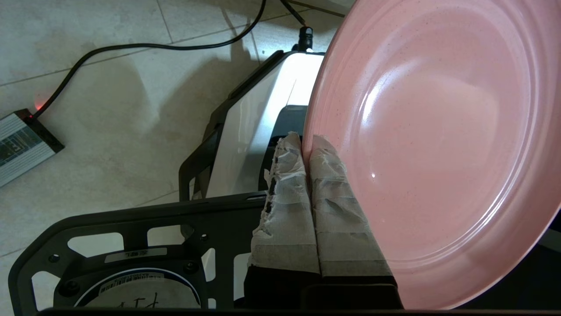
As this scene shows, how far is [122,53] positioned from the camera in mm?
589

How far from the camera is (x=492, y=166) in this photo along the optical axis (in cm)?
19.1

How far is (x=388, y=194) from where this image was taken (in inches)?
6.99

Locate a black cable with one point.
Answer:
[131,46]

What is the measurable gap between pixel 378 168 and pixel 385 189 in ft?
0.05

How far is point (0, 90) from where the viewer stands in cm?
53.7

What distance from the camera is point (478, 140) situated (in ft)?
0.60

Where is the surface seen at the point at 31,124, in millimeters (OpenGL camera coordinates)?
(-476, 70, -538)

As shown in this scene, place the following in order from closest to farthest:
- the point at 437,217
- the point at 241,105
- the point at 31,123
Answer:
1. the point at 437,217
2. the point at 241,105
3. the point at 31,123

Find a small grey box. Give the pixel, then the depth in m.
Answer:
(20, 142), 0.530 m

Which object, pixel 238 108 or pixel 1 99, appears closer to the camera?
pixel 238 108

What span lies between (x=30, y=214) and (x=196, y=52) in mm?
502

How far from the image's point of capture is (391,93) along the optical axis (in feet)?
0.53

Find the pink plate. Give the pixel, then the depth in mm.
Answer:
[434,144], 177 mm

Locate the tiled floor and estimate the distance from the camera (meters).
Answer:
(109, 109), 0.608 meters

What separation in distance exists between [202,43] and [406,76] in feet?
1.90

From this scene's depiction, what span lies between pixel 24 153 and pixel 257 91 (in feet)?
1.52

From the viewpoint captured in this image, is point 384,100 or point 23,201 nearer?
point 384,100

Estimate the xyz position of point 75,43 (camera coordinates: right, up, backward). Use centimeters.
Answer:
(-40.7, 23.3, -55.6)

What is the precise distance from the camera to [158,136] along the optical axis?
65.7 cm

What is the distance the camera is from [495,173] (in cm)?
19.2
